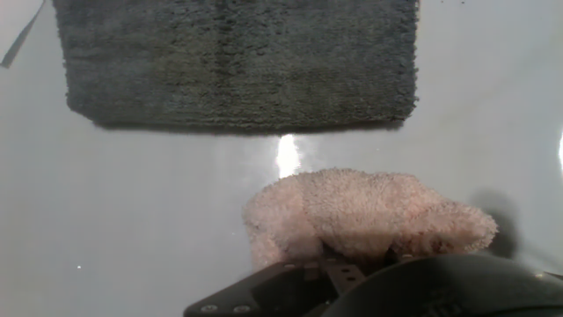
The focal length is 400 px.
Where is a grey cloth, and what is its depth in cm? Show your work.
Location: (255, 64)
Edge pixels: (65, 64), (413, 64)
Size in pixels = 413 − 65 = 348 px
True size ≈ 18.3 cm
Depth = focal length × true size ÷ size in pixels = 400 × 18.3 ÷ 348 = 21.0 cm
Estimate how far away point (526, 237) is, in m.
0.239
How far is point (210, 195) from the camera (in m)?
0.243
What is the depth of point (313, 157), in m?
0.245
